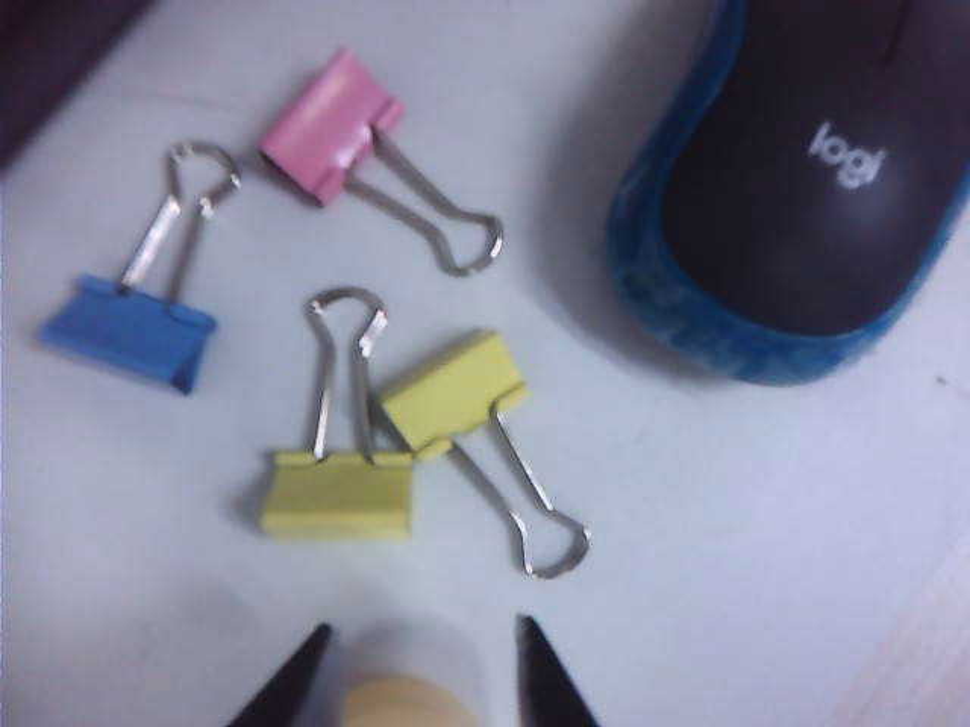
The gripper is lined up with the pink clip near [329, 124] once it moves 1 inch to the left and 2 inches up.
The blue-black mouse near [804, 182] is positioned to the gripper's right.
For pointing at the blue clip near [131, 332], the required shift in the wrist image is up.
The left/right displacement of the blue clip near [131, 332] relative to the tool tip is 2 inches to the left.
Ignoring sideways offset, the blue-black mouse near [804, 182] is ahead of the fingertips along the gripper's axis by 2 inches.
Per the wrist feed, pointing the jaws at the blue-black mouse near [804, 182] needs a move up.
